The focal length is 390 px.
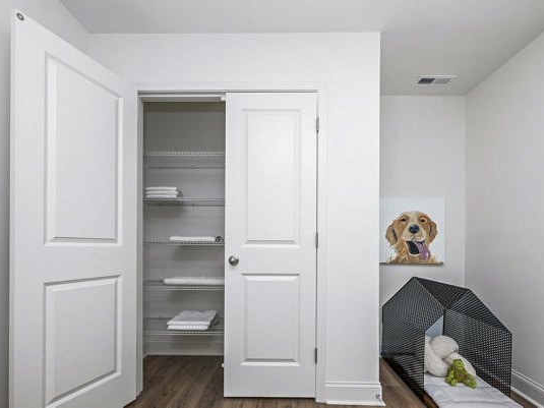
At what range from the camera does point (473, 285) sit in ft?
11.8

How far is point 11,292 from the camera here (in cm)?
180

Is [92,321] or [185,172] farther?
[185,172]

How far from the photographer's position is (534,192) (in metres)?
2.69

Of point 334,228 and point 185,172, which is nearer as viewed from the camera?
point 334,228

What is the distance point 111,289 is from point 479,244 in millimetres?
3069

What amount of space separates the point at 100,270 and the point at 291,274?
119 cm

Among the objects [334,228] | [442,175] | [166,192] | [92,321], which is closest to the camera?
[92,321]

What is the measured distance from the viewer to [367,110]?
263 centimetres

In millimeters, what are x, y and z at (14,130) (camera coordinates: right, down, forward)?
(-1173, -334, 1815)

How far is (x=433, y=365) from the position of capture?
2910mm

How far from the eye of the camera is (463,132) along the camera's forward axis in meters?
3.83

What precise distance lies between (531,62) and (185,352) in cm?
370

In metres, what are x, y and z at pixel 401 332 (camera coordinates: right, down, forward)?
(1.06, 1.05, 3.14)

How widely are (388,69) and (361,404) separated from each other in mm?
2566

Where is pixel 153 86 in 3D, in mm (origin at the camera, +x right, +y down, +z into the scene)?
(-819, -806, 2710)

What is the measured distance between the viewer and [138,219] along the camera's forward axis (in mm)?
2844

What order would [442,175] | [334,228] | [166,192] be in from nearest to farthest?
[334,228]
[166,192]
[442,175]

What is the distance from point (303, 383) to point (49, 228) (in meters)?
1.83

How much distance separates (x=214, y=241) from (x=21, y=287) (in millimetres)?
1521

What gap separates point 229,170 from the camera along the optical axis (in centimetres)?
269

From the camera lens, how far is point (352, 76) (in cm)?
264

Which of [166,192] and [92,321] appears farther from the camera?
[166,192]
